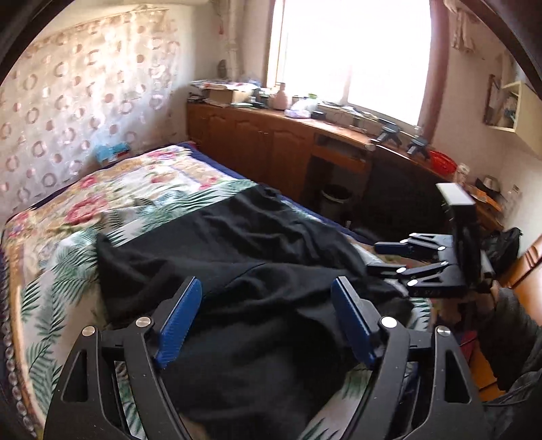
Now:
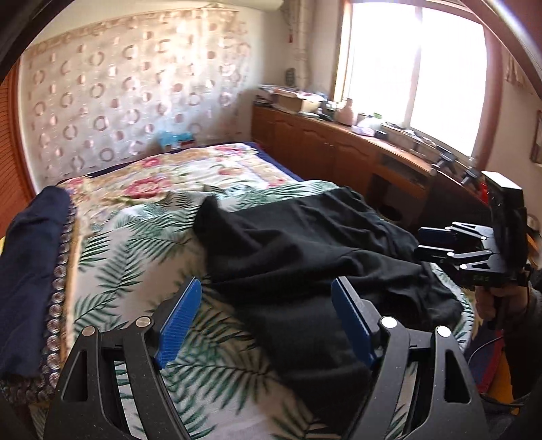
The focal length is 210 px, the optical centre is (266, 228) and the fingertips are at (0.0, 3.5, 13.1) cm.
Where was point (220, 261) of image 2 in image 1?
[110, 303]
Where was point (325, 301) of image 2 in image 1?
[219, 333]
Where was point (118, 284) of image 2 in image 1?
[50, 331]
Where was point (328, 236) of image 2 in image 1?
[233, 249]
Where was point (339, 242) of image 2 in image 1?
[246, 255]
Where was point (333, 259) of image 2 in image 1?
[225, 283]
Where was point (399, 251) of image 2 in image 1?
[321, 253]
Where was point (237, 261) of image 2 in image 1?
[125, 301]
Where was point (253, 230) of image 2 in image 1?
[141, 262]
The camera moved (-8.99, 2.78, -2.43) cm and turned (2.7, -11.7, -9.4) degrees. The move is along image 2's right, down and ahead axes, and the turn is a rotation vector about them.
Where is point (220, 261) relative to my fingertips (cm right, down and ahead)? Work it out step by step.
Match in image 1: (110, 303)
Lens distortion: too large to triangulate
Depth ≈ 24.9 cm
Right of the camera ≈ -5.6 cm
Down from the camera ≈ 4.0 cm
From the fingertips = (right, down, depth) - fingertips = (-5.6, 4.0, 24.9) - (0.0, 3.5, 13.1) = (-5.6, 0.5, 11.8) cm
Is that point where the fingertips would close? no
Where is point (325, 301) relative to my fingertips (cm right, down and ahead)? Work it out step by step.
Match in image 1: (219, 333)
Lens distortion: too large to triangulate
Depth ≈ 21.3 cm
Right of the camera ≈ 6.5 cm
Down from the camera ≈ 8.0 cm
From the fingertips = (right, down, depth) - fingertips = (6.5, 8.0, 21.3) - (0.0, 3.5, 13.1) = (6.5, 4.5, 8.2) cm
Is that point where the fingertips would close? no
